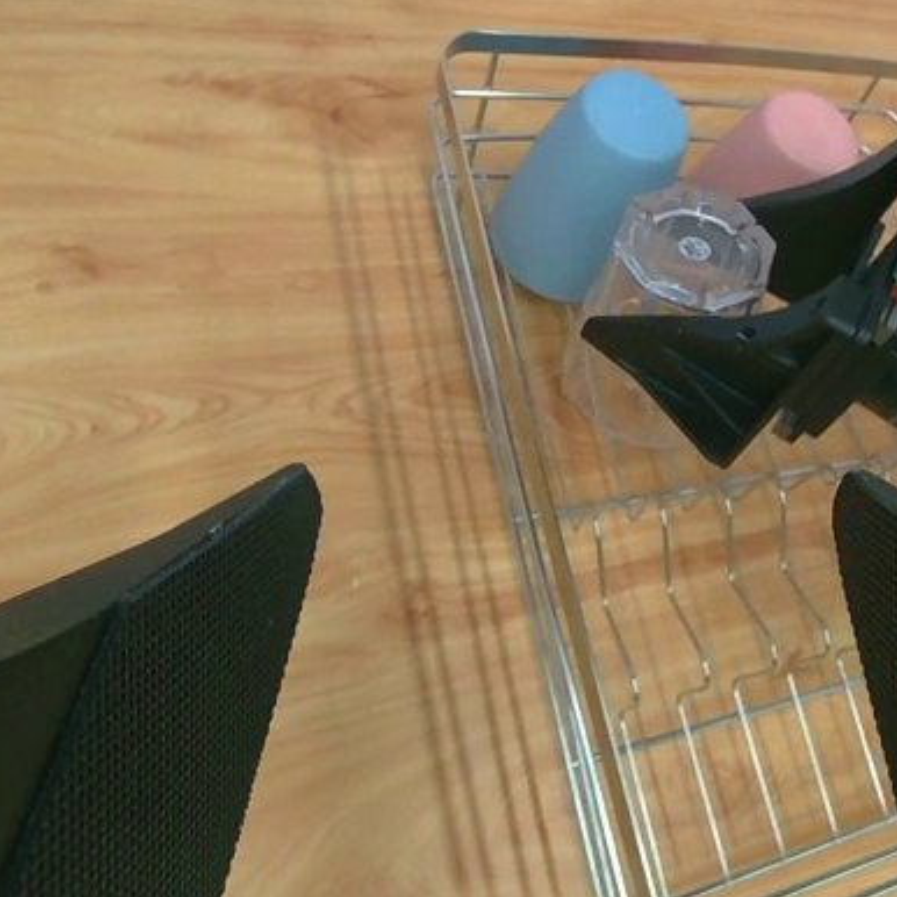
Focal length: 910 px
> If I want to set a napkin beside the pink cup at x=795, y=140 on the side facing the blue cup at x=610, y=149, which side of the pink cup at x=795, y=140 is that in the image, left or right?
left
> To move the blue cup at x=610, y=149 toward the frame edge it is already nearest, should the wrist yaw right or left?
left
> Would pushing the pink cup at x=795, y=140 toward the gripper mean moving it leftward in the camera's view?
yes
